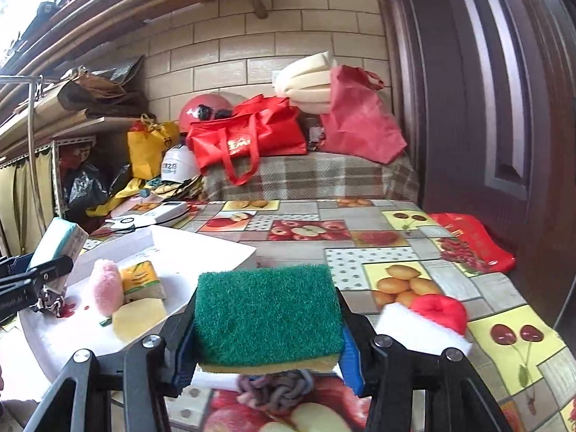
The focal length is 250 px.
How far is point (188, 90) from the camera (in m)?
1.088
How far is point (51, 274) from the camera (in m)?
0.169
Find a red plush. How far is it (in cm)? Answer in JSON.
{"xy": [444, 310], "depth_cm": 18.1}
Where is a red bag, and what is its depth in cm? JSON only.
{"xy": [261, 127], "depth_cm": 76.9}
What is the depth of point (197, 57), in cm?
102.4
